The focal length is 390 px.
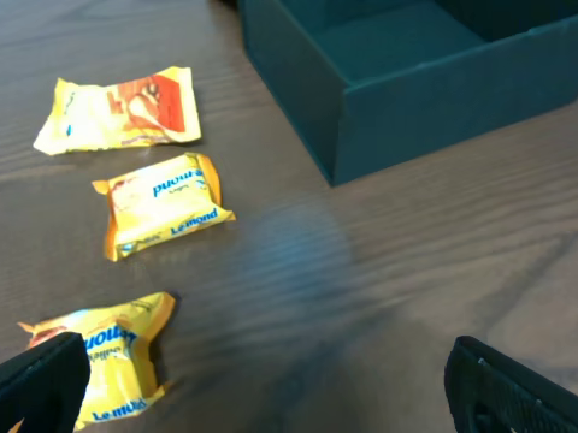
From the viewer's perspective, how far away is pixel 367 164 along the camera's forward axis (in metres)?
0.260

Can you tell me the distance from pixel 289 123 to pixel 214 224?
106 mm

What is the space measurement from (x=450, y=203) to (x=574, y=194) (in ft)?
0.255

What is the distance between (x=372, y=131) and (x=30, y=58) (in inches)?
14.10

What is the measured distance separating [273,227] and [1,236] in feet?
0.598

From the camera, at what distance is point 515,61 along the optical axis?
9.34 inches

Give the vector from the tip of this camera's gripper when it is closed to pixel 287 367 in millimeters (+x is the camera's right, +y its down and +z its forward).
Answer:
(6, 42, 102)

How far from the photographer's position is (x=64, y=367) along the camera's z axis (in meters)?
0.084

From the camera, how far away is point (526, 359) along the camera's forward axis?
19.8 centimetres

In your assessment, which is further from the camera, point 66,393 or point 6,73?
point 6,73

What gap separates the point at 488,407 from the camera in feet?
0.267

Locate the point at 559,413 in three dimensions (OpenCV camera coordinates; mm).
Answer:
(43, 31, 64)

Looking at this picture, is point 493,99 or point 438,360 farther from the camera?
point 493,99

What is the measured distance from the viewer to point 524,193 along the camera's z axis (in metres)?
0.258

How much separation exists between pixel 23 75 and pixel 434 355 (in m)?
0.420

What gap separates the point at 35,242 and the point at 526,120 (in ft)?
1.164

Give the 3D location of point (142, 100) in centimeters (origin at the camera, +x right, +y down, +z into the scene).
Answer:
(-10.5, -8.3, 27.4)

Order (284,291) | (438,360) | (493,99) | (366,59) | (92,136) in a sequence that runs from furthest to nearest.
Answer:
(366,59) → (92,136) → (493,99) → (284,291) → (438,360)

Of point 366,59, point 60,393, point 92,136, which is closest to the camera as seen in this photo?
point 60,393

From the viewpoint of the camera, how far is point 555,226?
0.796 feet

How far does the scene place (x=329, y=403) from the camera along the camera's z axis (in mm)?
187

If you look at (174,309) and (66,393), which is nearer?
(66,393)

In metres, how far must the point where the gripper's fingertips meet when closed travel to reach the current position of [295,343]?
0.114

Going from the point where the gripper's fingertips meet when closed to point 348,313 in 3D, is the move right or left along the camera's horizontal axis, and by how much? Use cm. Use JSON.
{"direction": "right", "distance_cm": 3.9}

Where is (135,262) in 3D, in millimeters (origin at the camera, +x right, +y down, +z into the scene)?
(-94, 28, 234)

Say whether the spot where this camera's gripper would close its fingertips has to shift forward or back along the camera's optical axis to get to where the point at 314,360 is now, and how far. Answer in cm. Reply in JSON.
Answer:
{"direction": "forward", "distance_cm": 10.4}

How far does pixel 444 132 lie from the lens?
0.268 metres
